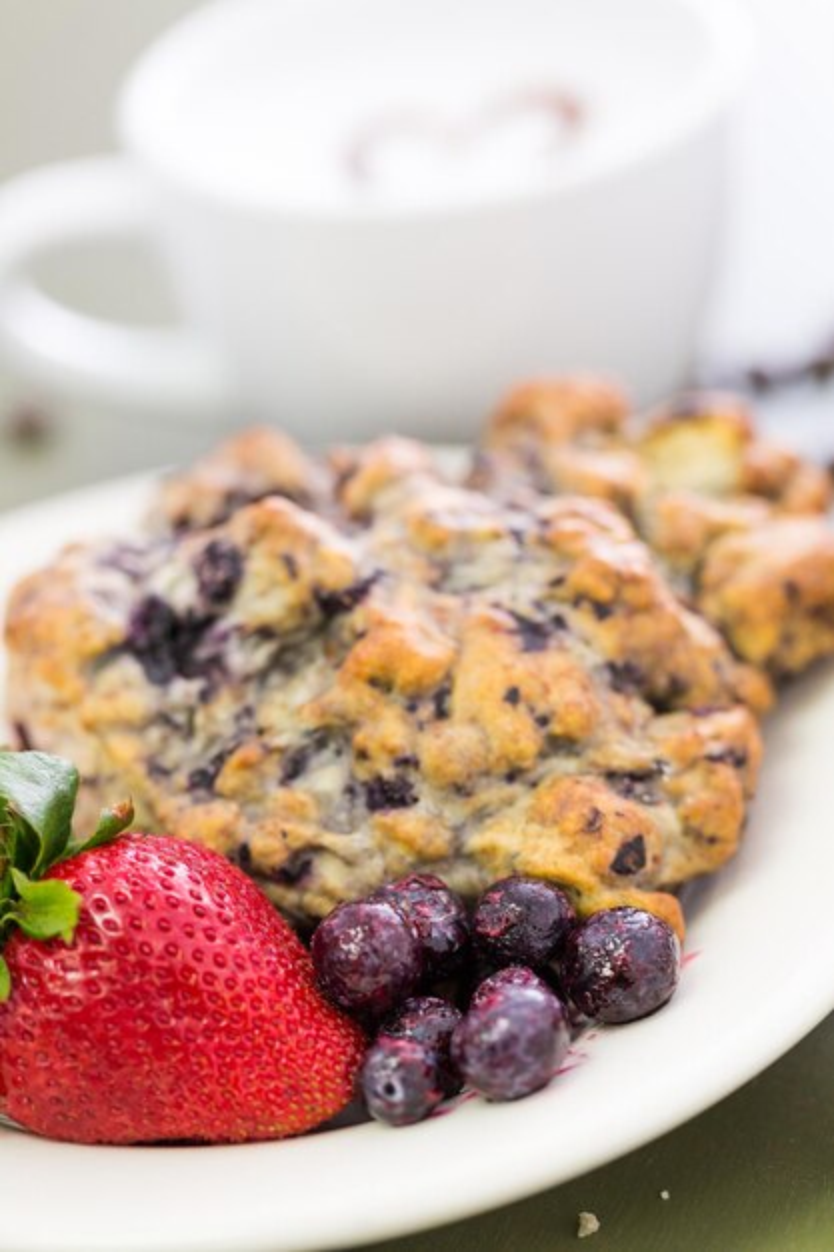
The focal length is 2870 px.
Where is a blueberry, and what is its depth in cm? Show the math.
Pixel: (621, 965)
Endpoints: (569, 995), (673, 933)
Span in the image = √((673 − 569)² + (995 − 933)²) = 121 px
Real span ≈ 1.4 cm
Distance from the camera = focal length × real span / span in the image = 2870 × 1.4 / 121 = 33.2 cm
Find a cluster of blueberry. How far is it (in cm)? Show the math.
Pixel: (493, 983)
Endpoints: (337, 1003), (677, 959)
Span in the image = √((677 − 337)² + (1003 − 959)²) = 343 px
Real span ≈ 4.1 cm
Distance from the camera = focal length × real span / span in the image = 2870 × 4.1 / 343 = 34.3 cm
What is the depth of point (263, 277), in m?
0.505
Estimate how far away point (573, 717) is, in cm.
36.8
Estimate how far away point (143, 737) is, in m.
0.381
